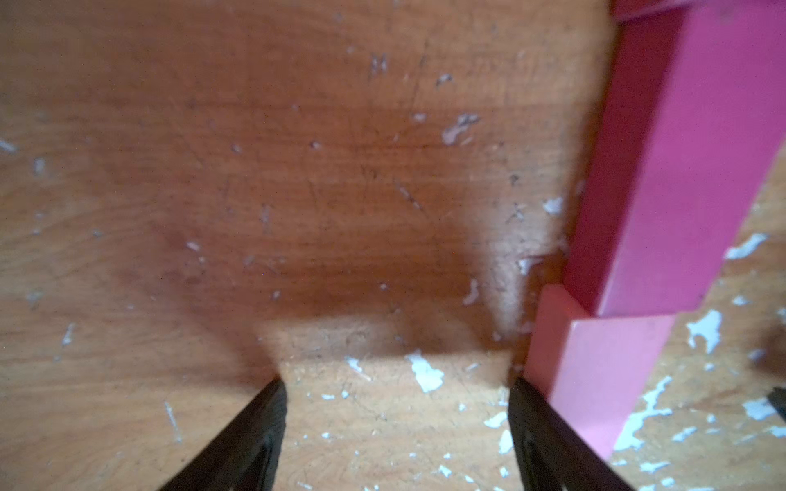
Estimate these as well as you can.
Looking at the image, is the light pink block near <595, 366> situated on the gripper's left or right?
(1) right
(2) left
(1) right
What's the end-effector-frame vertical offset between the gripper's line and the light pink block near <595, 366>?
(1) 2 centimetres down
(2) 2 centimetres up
(2) 2 centimetres up
